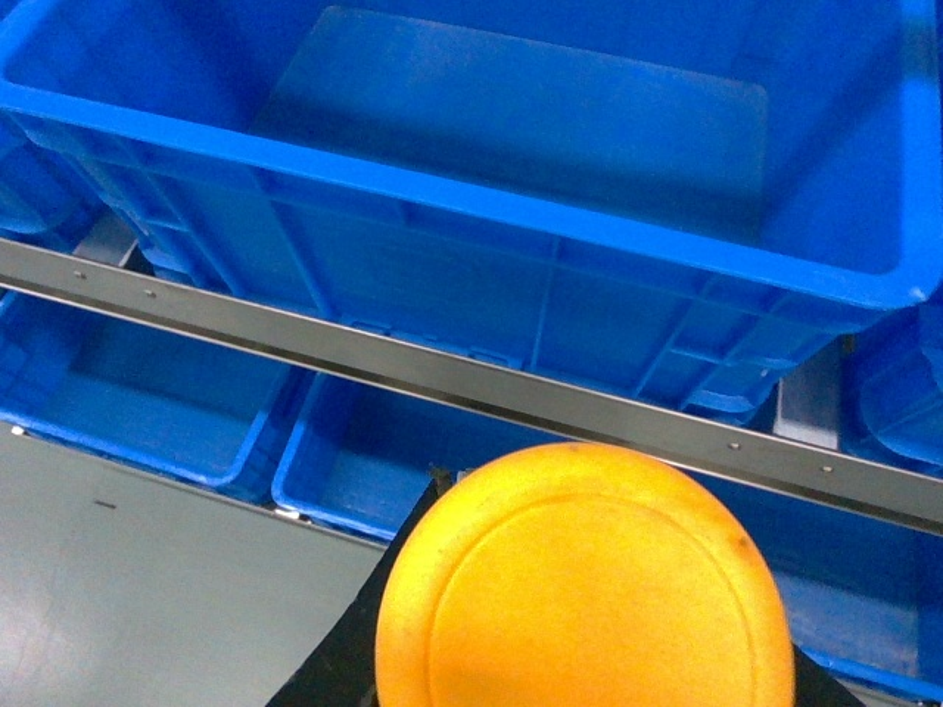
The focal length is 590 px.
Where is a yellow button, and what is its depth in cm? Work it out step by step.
Position in the image: (587, 584)
Opposite edges: (389, 574), (771, 574)
Span in pixels = 771 - 389 = 382 px
Real span ≈ 4.2 cm
Depth = focal length * real span / span in pixels = 590 * 4.2 / 382 = 6.5 cm
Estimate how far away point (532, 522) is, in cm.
6.4
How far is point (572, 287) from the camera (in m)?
0.260
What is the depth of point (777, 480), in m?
0.375
